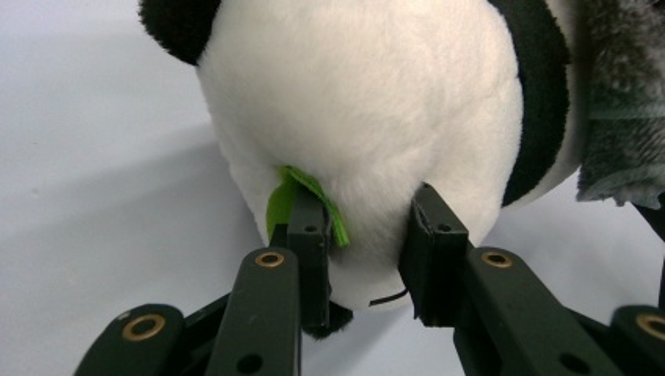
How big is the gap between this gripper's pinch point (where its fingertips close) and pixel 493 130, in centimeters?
5.5

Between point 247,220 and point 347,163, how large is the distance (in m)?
0.093

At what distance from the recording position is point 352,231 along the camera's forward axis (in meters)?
0.092

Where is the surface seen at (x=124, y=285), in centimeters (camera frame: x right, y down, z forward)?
(-7.8, 3.7, 12.7)

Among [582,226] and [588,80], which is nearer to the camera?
[588,80]

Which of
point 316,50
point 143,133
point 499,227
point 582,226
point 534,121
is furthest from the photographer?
point 582,226

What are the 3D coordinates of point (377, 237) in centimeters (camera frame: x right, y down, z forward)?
(1.2, 1.3, 9.2)

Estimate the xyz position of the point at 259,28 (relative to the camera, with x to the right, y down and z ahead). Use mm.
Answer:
(-20, -44, 92)

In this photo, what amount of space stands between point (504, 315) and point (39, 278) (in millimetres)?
142

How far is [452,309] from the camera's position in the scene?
81 mm

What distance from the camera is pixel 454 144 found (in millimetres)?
104

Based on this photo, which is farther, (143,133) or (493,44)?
(143,133)

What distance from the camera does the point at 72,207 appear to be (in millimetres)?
130

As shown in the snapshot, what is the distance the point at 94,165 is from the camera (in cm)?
14.1

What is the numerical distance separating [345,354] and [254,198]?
0.092 m

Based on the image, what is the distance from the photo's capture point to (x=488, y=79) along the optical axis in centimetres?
11.4

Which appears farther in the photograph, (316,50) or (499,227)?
(499,227)

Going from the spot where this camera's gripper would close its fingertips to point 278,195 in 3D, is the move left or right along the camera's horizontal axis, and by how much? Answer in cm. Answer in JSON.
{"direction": "left", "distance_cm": 2.6}

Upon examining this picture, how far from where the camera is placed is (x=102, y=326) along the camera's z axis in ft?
0.388

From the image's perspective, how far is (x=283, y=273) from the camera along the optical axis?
0.215ft

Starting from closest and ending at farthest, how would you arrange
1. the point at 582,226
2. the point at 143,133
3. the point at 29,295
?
the point at 29,295
the point at 143,133
the point at 582,226

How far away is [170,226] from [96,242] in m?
0.027

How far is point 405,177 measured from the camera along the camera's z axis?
88 mm

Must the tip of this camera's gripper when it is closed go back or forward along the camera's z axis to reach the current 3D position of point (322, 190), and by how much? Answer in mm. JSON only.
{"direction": "back", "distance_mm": 22}

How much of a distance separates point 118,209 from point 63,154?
0.102 ft

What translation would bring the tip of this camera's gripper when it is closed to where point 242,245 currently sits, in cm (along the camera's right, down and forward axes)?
(-5.1, 1.9, 4.4)

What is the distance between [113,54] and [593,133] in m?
0.228
